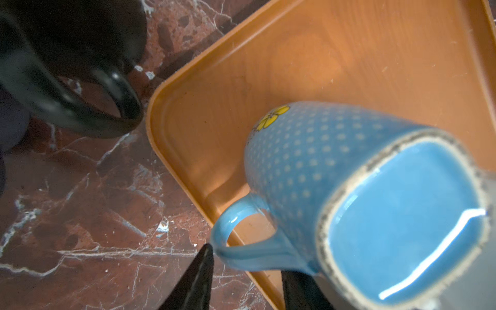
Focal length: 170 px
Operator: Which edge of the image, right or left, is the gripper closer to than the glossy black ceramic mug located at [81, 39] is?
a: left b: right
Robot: b
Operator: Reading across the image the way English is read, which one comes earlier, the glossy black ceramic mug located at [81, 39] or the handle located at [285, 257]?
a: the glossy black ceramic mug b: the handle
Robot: a
